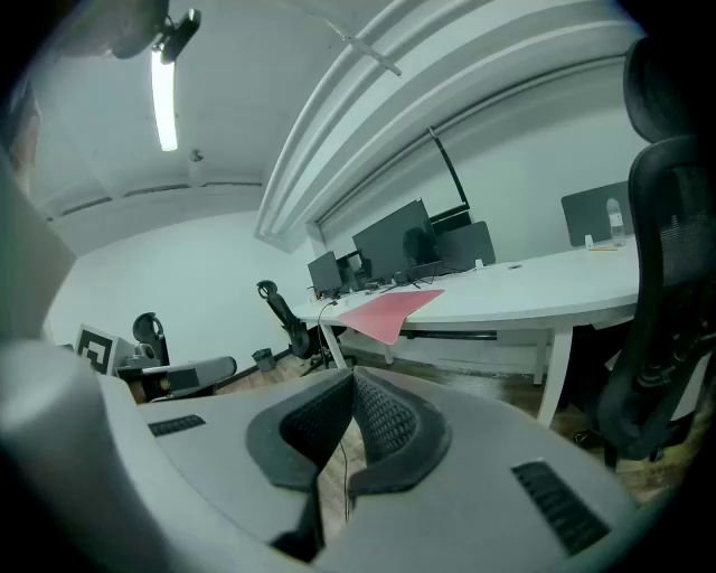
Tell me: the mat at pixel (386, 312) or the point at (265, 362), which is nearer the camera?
The mat at pixel (386, 312).
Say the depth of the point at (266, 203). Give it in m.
1.71 m from the camera.
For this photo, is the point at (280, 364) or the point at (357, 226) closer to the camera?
The point at (357, 226) is closer to the camera.
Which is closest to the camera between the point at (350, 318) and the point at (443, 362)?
The point at (350, 318), by the look of it.
